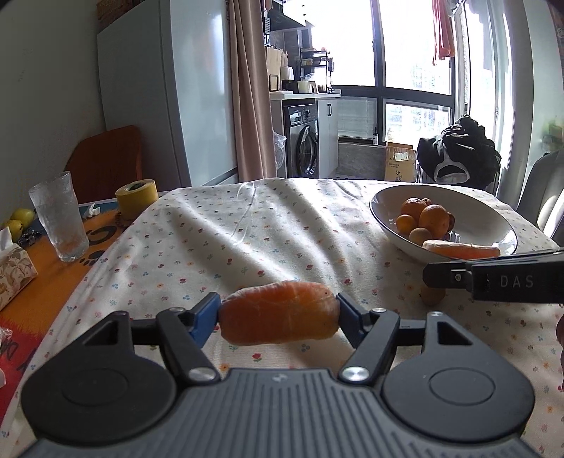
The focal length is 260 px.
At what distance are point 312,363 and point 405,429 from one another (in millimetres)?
145

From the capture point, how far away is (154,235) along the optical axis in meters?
0.342

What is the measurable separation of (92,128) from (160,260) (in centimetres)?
112.0

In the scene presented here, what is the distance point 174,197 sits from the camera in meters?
0.454

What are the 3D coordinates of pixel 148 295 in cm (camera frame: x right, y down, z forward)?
(-13.3, 6.1, 24.2)

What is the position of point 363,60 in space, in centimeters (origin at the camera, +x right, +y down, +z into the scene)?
(90.5, -185.5, 221.5)

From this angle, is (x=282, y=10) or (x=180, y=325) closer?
(x=180, y=325)

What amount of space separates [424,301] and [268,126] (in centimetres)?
121.8

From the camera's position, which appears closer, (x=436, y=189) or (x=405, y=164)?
(x=436, y=189)

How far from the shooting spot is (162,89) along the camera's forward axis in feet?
2.567

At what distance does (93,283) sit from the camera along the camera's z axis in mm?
249

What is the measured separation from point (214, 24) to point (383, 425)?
1.248 meters

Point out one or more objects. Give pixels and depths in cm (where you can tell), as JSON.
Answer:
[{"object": "stubby orange carrot chunk", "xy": [282, 312], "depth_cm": 12.6}, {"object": "yellow tape roll", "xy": [138, 197], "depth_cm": 41.0}, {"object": "ribbed glass", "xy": [63, 222]}, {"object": "bowl", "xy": [388, 211], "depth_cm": 32.4}, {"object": "tissue box", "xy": [14, 278]}, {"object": "orange chair", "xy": [106, 159], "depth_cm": 87.0}]

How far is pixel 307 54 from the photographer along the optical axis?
233.0 centimetres

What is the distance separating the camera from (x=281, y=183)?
18.77 inches

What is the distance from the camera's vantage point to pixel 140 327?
0.287ft

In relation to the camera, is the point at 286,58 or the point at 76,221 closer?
the point at 76,221

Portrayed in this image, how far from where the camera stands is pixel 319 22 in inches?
81.18
